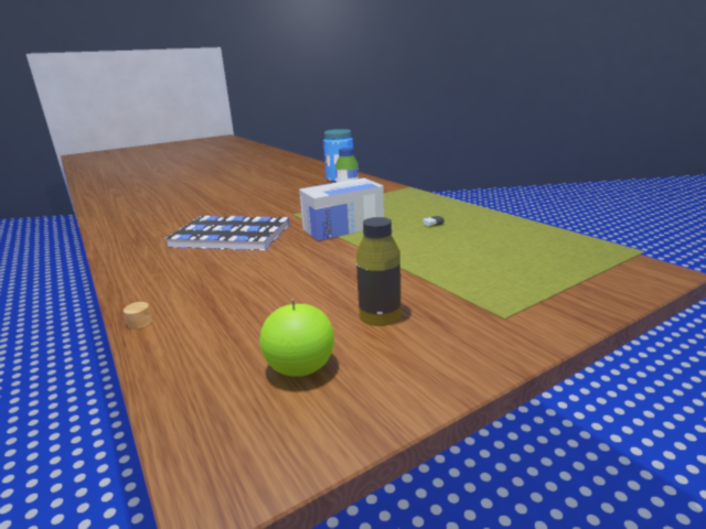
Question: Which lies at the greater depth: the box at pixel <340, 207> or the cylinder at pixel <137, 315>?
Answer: box

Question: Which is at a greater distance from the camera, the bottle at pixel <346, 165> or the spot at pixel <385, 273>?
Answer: bottle at pixel <346, 165>

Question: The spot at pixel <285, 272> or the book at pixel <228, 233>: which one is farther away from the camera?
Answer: book at pixel <228, 233>

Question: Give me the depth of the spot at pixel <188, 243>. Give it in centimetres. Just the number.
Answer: 74.8

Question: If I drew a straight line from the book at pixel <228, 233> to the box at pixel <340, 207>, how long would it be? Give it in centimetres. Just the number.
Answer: 18.8

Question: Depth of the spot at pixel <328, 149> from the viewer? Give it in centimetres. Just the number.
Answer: 107.8

